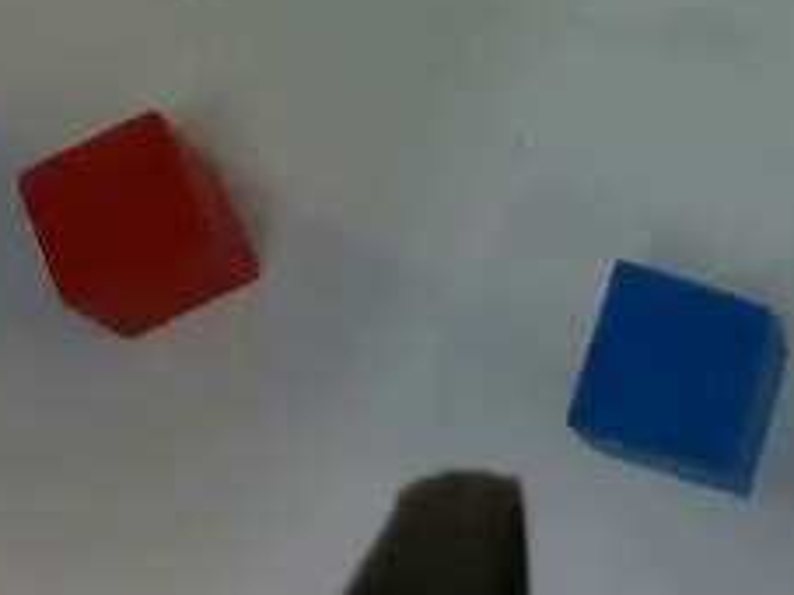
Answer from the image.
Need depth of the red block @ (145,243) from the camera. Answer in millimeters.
372
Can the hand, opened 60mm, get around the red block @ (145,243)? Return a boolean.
True
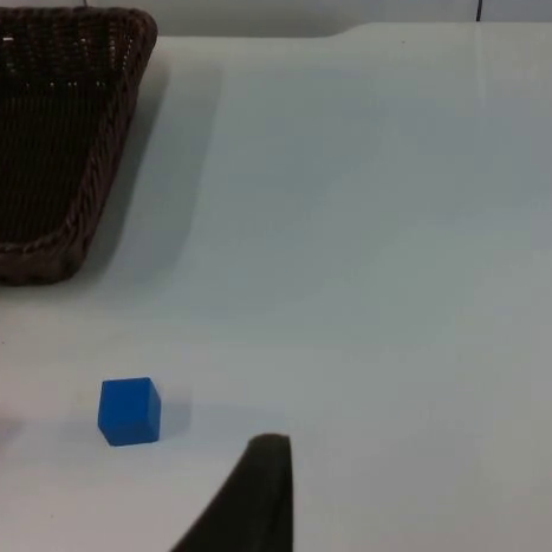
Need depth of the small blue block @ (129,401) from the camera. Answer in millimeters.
420
